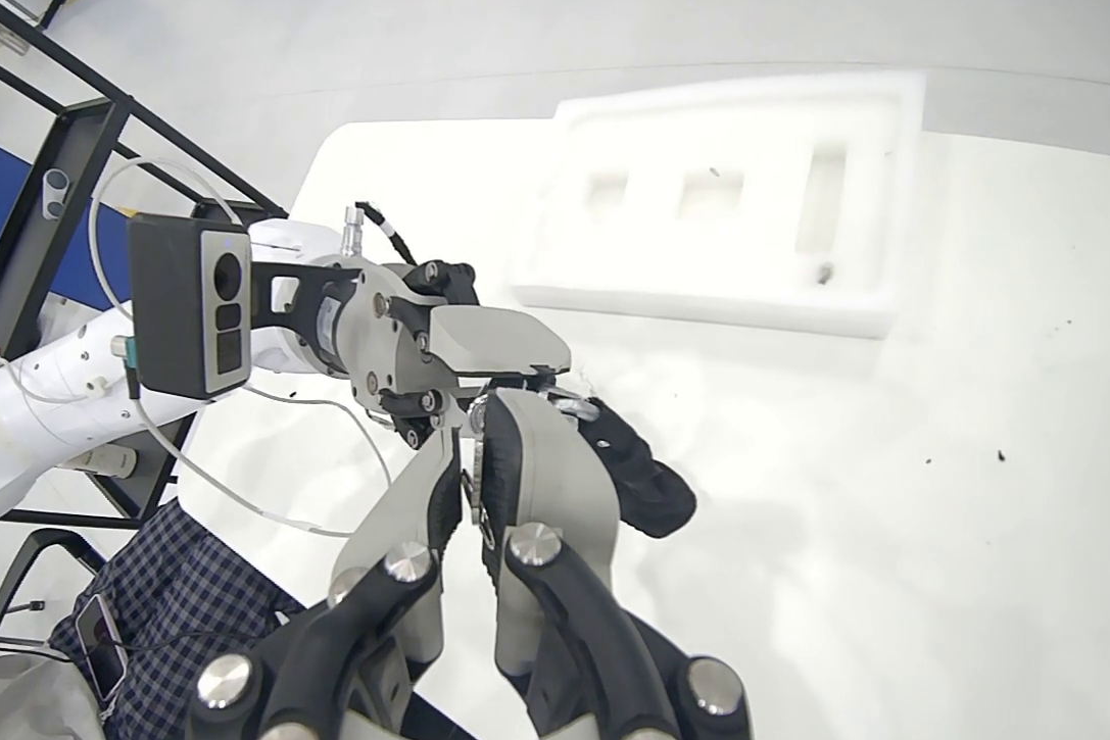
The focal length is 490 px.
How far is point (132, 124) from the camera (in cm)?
244.6
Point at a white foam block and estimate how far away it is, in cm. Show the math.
Location: (732, 201)
Edge pixels: (550, 172), (908, 206)
Apparent span = √((908 − 550)² + (206 − 172)²) = 360 px
Real span ≈ 29.6 cm
Distance = focal length × real span ÷ apparent span = 490 × 29.6 ÷ 360 = 40.3 cm
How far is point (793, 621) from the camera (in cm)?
33.7
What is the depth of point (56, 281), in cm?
158.9
